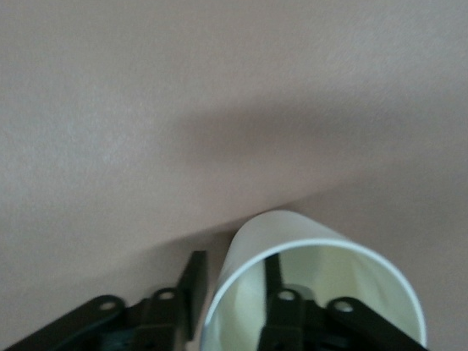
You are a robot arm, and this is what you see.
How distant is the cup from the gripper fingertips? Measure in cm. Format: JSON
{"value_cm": 5.5}
